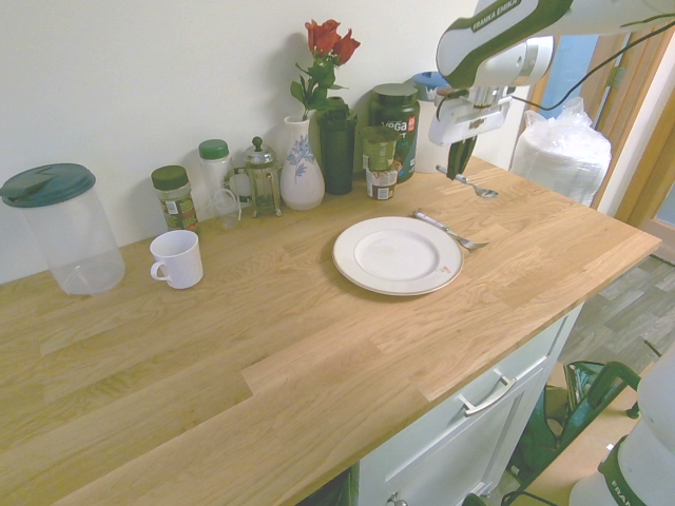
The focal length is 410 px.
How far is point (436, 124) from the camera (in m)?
0.773
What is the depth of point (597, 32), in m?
0.474
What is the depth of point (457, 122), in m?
0.779
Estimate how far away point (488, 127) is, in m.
0.847
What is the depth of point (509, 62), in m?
0.622
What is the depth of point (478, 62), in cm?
59.4
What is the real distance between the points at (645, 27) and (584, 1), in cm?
7.4
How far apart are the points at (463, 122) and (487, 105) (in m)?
0.053
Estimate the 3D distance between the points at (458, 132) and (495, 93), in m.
0.091
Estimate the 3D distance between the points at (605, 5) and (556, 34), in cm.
6.2
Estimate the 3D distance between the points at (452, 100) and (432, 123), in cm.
5.2
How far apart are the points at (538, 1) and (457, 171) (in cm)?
42.3
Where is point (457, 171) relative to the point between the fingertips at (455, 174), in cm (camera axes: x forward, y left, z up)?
-2.2, 0.2, 0.3
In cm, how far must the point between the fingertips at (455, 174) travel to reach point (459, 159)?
4.8
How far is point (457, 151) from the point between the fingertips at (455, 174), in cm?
6.7
